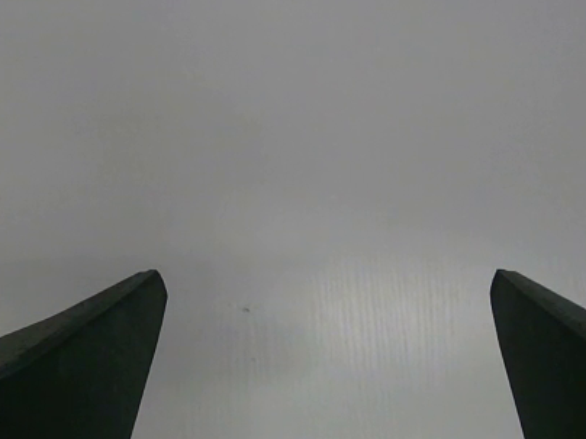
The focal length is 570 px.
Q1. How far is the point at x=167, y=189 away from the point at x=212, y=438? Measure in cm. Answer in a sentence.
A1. distance from the point at x=167, y=189 to the point at x=212, y=438 is roughly 17.2 cm

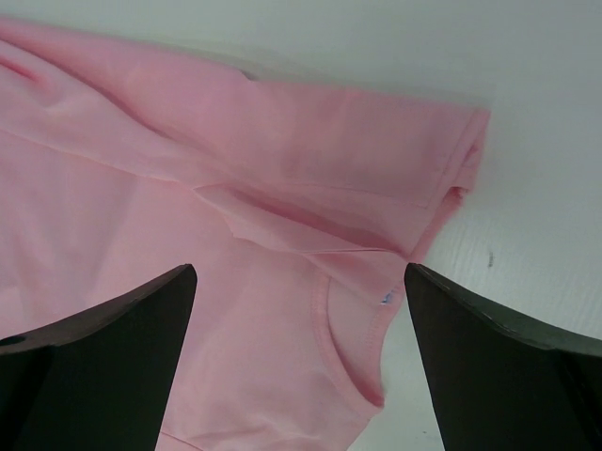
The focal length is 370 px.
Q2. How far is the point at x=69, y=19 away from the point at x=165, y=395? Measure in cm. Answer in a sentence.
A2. distance from the point at x=69, y=19 to the point at x=165, y=395 is roughly 36.1 cm

